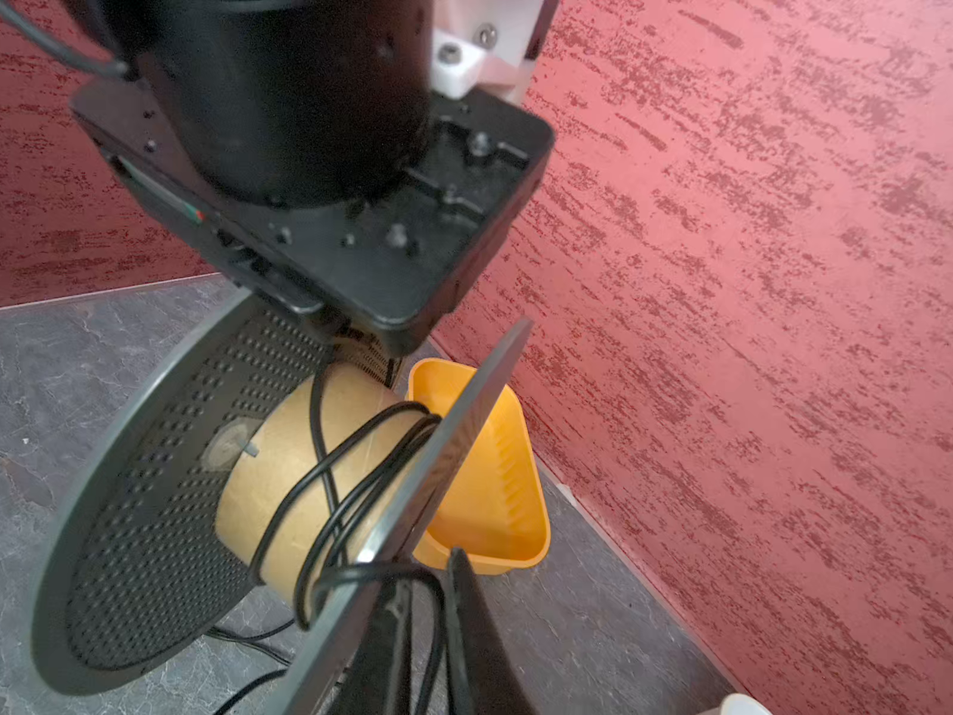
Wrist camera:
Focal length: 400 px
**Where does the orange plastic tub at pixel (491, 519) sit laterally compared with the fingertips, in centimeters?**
8.8 centimeters right.

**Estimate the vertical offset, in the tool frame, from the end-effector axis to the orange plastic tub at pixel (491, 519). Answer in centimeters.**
30.9 centimeters down.

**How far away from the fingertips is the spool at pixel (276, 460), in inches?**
Approx. 2.9 inches.

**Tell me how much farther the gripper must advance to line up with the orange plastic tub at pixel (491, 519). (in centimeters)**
Approx. 28.7 centimeters.

